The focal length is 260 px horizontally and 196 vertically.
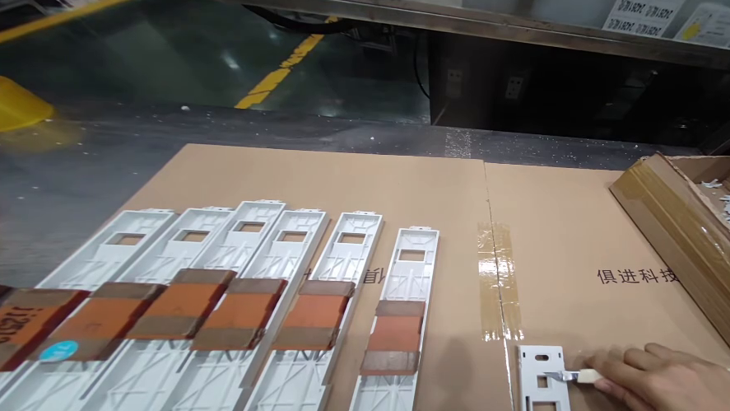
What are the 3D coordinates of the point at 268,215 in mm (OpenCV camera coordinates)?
(-109, 20, 413)

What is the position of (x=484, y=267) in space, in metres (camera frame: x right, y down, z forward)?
(0.132, 0.097, 0.282)

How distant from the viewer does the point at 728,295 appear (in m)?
0.141

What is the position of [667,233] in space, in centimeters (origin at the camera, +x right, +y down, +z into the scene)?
(38.2, 3.9, 22.1)

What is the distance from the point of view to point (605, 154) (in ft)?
1.316

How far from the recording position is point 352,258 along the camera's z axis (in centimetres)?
33.5

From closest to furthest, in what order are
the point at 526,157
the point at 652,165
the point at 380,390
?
the point at 380,390
the point at 652,165
the point at 526,157

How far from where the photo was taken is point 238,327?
11.12 inches

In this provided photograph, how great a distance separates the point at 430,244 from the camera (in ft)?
1.043

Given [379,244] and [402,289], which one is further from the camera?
[379,244]

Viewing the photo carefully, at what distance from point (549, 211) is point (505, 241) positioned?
0.104 m

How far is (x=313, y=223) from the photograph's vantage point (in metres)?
0.384

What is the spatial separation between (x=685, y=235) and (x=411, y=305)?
35.2 centimetres

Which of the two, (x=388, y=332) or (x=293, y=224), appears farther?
(x=293, y=224)

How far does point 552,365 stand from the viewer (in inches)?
7.08

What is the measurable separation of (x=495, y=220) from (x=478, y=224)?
27mm

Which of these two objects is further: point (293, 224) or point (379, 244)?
point (293, 224)

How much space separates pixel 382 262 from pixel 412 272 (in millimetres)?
42

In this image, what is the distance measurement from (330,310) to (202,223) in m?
0.232

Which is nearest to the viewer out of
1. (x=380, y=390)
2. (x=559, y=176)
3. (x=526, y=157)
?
(x=380, y=390)

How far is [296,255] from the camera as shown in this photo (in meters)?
0.354

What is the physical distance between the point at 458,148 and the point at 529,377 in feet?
1.486

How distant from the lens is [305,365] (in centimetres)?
25.8
